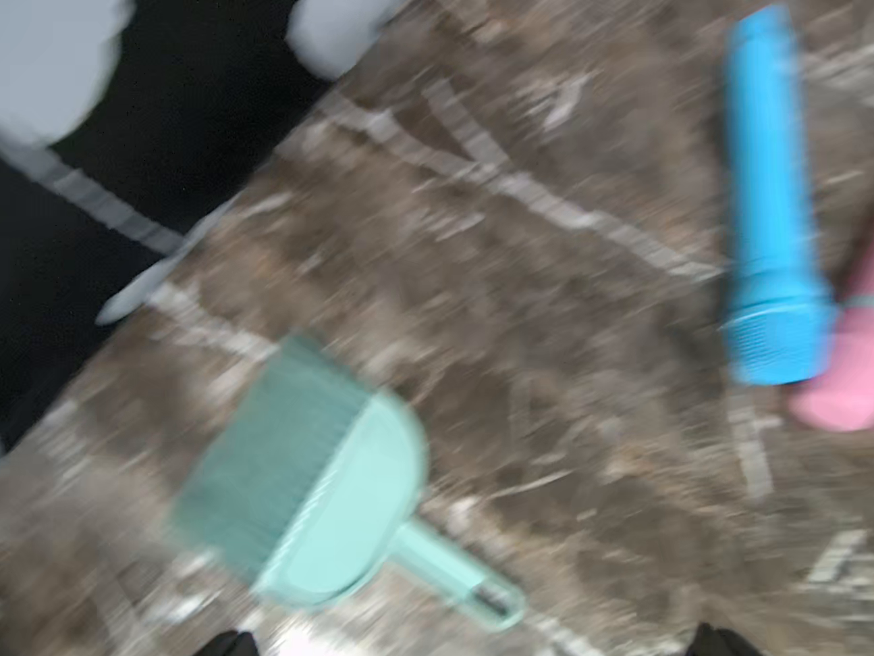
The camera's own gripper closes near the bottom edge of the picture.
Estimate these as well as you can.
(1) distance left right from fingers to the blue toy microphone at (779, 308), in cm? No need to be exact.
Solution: 17 centimetres right
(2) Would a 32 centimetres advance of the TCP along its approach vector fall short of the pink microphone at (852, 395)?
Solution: no
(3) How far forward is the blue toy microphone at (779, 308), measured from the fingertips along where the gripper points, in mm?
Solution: about 178 millimetres
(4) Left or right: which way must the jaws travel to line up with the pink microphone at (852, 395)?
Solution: right
